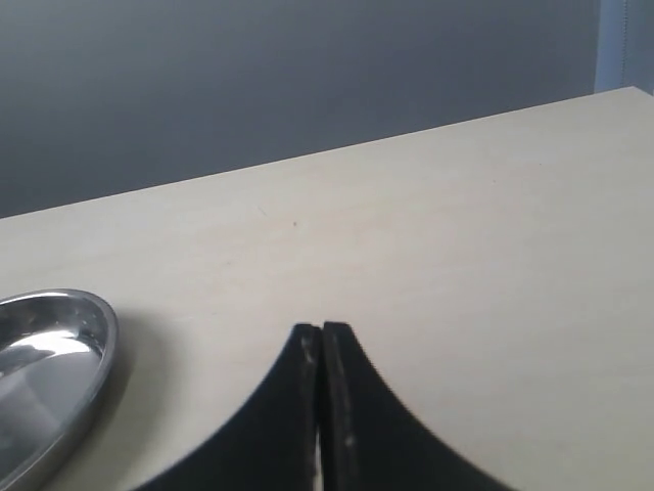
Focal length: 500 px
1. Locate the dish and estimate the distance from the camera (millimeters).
(46, 343), 402 mm
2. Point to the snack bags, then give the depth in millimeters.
This photo doesn't show any snack bags.
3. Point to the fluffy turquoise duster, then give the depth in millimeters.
I can't spot any fluffy turquoise duster.
